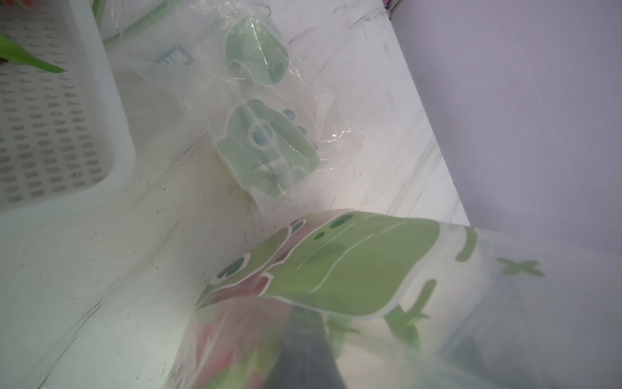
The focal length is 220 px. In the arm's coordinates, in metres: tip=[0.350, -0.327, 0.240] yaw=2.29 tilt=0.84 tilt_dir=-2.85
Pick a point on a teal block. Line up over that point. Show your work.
Teal block: pixel (173, 55)
Where the gripper would land: (235, 278)
Gap right in the picture ≈ -0.108 m
Gap up in the picture ≈ 0.278 m
Picture right, in the arm's axes = (cos(yaw), sin(yaw)) = (cos(2.29), sin(2.29)) = (-0.659, 0.752)
Picture up, in the arm's axes = (-sin(yaw), cos(yaw)) = (-0.752, -0.659)
Move = gap right × picture right + gap up × picture up = -0.108 × (-0.659, 0.752) + 0.278 × (-0.752, -0.659) = (-0.138, -0.264) m
Goal = tip + move = (0.350, -0.327) + (-0.138, -0.264) = (0.212, -0.591) m
Distance to move = √((-0.138)² + (-0.264)²) = 0.298 m
Lined up before the move (within 0.02 m)? 0.298 ≥ 0.02, so no
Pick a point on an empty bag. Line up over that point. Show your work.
Empty bag: pixel (266, 135)
Where the gripper would land: (235, 278)
Gap right in the picture ≈ 0.029 m
Gap up in the picture ≈ 0.197 m
Picture right, in the arm's axes = (cos(yaw), sin(yaw)) = (cos(2.29), sin(2.29)) = (-0.659, 0.752)
Picture up, in the arm's axes = (-sin(yaw), cos(yaw)) = (-0.752, -0.659)
Move = gap right × picture right + gap up × picture up = 0.029 × (-0.659, 0.752) + 0.197 × (-0.752, -0.659) = (-0.167, -0.108) m
Goal = tip + move = (0.350, -0.327) + (-0.167, -0.108) = (0.183, -0.435) m
Distance to move = √((-0.167)² + (-0.108)²) = 0.199 m
Lined up before the move (within 0.02 m)? 0.199 ≥ 0.02, so no
